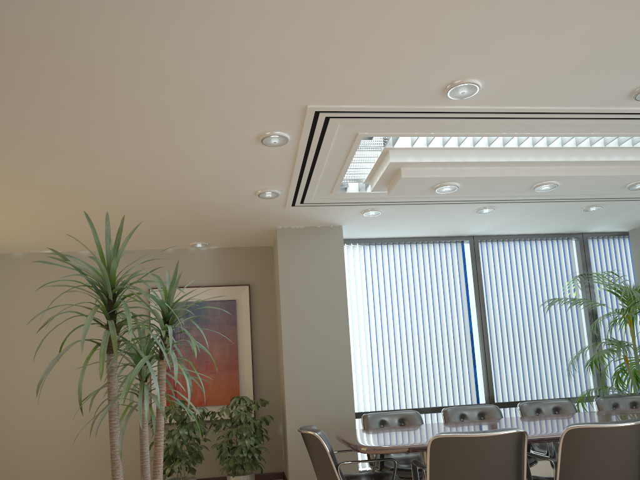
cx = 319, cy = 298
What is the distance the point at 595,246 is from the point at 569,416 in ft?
12.1

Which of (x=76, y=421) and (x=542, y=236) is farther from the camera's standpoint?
(x=542, y=236)

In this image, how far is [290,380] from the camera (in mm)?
6292

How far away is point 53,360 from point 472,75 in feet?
9.37

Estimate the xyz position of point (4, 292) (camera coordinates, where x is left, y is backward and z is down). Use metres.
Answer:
(3.97, -6.92, -0.08)

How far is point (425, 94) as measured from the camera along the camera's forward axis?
3.61 meters

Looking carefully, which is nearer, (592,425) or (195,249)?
(592,425)

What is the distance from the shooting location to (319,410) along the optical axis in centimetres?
628

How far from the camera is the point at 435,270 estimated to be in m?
7.57

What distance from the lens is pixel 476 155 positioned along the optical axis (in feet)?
15.0

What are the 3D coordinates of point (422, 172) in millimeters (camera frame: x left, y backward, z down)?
(-864, -4630, -1062)

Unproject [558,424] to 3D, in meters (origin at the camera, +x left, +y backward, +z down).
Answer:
(-1.95, -4.51, 1.03)

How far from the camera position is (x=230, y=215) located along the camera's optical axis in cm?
597

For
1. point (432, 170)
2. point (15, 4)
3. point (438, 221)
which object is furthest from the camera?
point (438, 221)

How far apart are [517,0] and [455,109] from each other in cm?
109

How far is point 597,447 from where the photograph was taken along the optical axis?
3515 millimetres

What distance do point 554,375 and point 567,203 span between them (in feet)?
8.23

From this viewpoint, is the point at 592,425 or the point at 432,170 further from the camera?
the point at 432,170

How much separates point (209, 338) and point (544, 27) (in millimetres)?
5298

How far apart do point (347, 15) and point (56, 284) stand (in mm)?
5632

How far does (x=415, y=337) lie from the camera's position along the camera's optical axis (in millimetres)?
7352

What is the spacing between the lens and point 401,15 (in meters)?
2.80

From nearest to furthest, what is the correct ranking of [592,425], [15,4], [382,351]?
[15,4] < [592,425] < [382,351]
